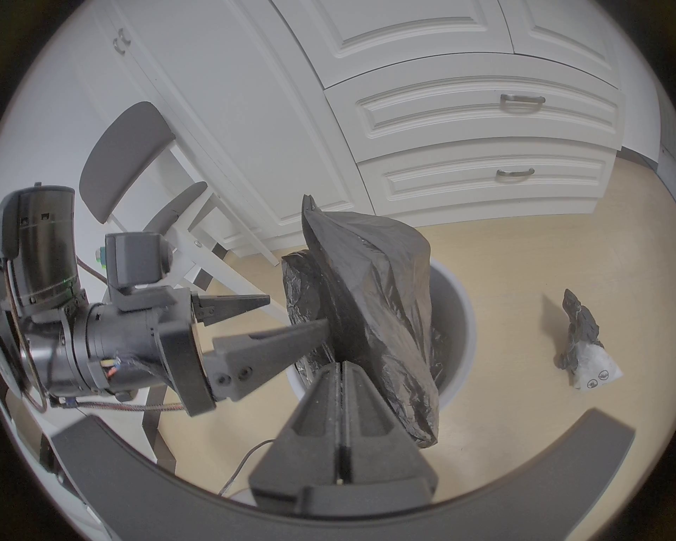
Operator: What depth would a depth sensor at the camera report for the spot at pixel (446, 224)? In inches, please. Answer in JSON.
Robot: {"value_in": 20.2}
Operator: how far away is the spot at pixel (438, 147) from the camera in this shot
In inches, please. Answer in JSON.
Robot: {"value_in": 12.9}
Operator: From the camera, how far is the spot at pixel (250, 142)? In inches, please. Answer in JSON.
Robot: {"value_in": 15.5}
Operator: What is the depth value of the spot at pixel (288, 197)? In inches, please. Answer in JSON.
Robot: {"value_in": 21.4}
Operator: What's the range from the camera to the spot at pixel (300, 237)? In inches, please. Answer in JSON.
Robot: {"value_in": 28.3}
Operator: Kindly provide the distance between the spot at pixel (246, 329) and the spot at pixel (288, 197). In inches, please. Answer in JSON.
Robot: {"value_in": 19.7}
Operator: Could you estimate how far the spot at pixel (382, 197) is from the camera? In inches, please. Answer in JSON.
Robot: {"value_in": 19.1}
